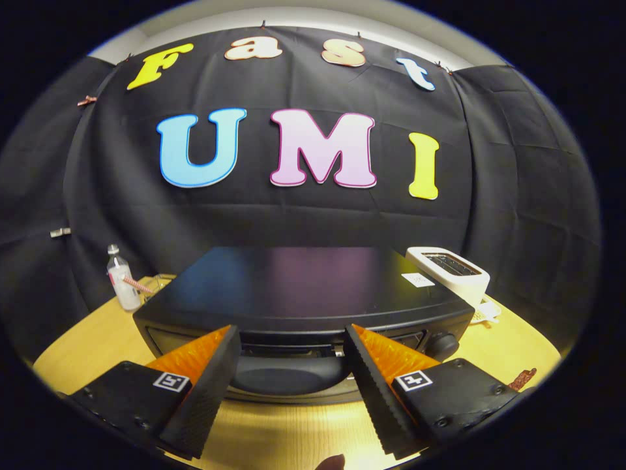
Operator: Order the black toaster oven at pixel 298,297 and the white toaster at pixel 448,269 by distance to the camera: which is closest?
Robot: It looks like the black toaster oven is nearer.
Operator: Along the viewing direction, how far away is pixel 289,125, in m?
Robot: Depth: 0.605m.
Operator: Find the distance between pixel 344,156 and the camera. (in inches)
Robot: That's 25.9in.
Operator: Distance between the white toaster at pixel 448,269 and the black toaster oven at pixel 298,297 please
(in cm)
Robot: My estimate is 31.9cm.
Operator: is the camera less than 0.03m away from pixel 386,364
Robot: no
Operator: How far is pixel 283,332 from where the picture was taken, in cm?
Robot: Its depth is about 13.2cm.
